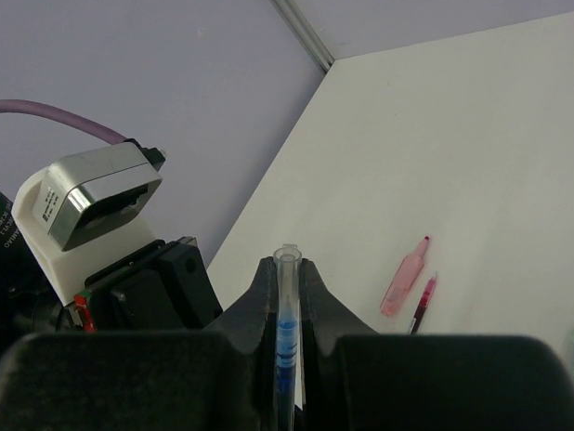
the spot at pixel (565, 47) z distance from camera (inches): 20
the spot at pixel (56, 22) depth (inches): 22
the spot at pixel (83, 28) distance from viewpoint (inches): 23
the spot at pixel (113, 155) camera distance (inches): 6
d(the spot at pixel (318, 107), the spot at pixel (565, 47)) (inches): 18
